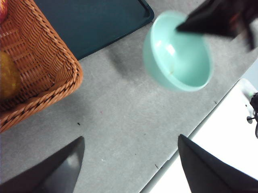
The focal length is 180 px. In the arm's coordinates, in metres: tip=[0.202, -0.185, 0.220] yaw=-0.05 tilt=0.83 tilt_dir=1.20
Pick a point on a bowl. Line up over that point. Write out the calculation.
Bowl: at (179, 56)
Spot straight below the gripper: (92, 163)
Error right in the picture ≈ 0.137 m
Error up in the picture ≈ 0.189 m
Picture right, in the arm's axes = (cos(yaw), sin(yaw)) = (cos(-0.05), sin(-0.05)) = (0.999, -0.050)
Picture up, in the arm's axes = (-sin(yaw), cos(yaw)) = (0.050, 0.999)
Move = error right × picture right + error up × picture up = 0.137 × (0.999, -0.050) + 0.189 × (0.050, 0.999) = (0.146, 0.182) m
Target = tip + move = (0.202, -0.185) + (0.146, 0.182) = (0.348, -0.003) m
Length of the move = √(0.146² + 0.182²) = 0.233 m
Lined up already (within 0.02 m)? 0.233 ≥ 0.02, so no
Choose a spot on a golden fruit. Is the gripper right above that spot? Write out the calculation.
Golden fruit: at (6, 77)
Spot straight below the gripper: (92, 163)
Error right in the picture ≈ -0.129 m
Error up in the picture ≈ 0.098 m
Picture right, in the arm's axes = (cos(yaw), sin(yaw)) = (cos(-0.05), sin(-0.05)) = (0.999, -0.050)
Picture up, in the arm's axes = (-sin(yaw), cos(yaw)) = (0.050, 0.999)
Move = error right × picture right + error up × picture up = -0.129 × (0.999, -0.050) + 0.098 × (0.050, 0.999) = (-0.124, 0.104) m
Target = tip + move = (0.202, -0.185) + (-0.124, 0.104) = (0.078, -0.081) m
Length of the move = √((-0.124)² + 0.104²) = 0.162 m
Lined up (within 0.02 m)? 0.162 ≥ 0.02, so no
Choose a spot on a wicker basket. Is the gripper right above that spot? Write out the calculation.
Wicker basket: at (49, 60)
Spot straight below the gripper: (92, 163)
Error right in the picture ≈ -0.088 m
Error up in the picture ≈ 0.150 m
Picture right, in the arm's axes = (cos(yaw), sin(yaw)) = (cos(-0.05), sin(-0.05)) = (0.999, -0.050)
Picture up, in the arm's axes = (-sin(yaw), cos(yaw)) = (0.050, 0.999)
Move = error right × picture right + error up × picture up = -0.088 × (0.999, -0.050) + 0.150 × (0.050, 0.999) = (-0.080, 0.154) m
Target = tip + move = (0.202, -0.185) + (-0.080, 0.154) = (0.122, -0.031) m
Length of the move = √((-0.080)² + 0.154²) = 0.174 m
Lined up (within 0.02 m)? 0.174 ≥ 0.02, so no
